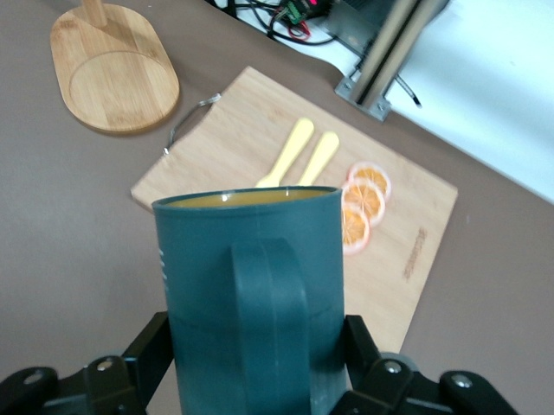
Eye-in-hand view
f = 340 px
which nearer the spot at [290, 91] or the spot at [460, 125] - the spot at [290, 91]
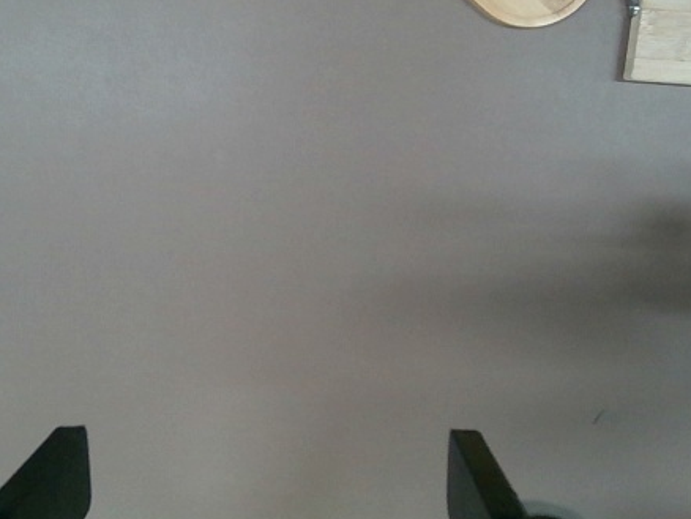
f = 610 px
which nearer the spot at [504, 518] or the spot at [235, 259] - the spot at [504, 518]
